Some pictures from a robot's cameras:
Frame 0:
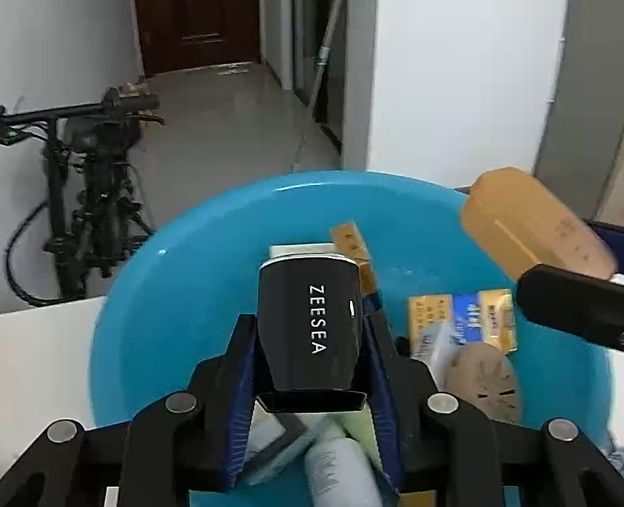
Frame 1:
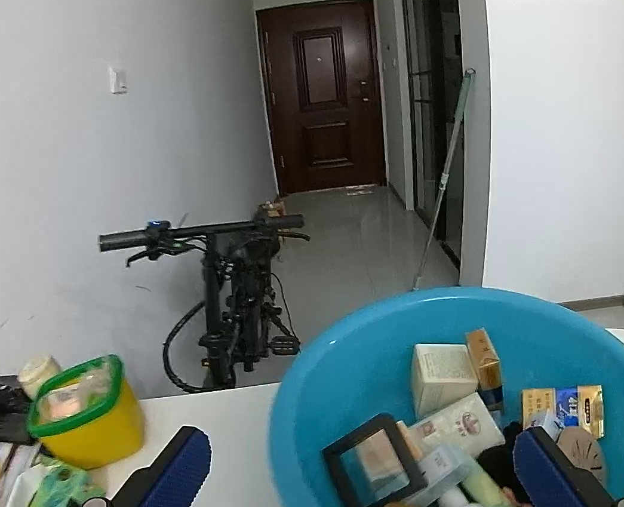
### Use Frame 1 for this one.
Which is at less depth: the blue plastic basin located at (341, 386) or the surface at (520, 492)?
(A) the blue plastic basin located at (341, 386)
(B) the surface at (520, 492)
(B)

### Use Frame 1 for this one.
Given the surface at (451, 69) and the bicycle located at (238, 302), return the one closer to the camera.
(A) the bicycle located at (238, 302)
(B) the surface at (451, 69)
(A)

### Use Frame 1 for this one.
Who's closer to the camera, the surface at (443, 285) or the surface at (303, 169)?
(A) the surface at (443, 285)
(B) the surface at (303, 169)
(A)

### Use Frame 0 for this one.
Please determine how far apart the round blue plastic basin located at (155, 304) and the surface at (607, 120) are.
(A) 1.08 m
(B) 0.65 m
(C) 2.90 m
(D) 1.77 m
(D)

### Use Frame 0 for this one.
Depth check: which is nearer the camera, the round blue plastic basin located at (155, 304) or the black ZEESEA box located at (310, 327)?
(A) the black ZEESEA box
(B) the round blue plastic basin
(A)

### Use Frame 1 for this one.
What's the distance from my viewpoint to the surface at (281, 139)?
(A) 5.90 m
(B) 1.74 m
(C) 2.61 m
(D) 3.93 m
(D)

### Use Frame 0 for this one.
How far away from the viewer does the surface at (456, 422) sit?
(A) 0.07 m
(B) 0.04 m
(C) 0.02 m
(A)

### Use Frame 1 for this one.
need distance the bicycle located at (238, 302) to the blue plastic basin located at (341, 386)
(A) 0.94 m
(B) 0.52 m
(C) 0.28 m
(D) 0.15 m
(A)

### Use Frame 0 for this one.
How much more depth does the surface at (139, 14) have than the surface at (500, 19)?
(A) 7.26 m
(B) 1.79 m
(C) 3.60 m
(B)

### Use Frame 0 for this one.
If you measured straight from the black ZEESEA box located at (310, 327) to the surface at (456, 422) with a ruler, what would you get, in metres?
0.05 m

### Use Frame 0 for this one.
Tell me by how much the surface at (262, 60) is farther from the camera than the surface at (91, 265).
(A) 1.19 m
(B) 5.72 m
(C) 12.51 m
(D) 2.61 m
(D)

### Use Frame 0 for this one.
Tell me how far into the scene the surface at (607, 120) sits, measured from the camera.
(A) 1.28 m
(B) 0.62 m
(A)

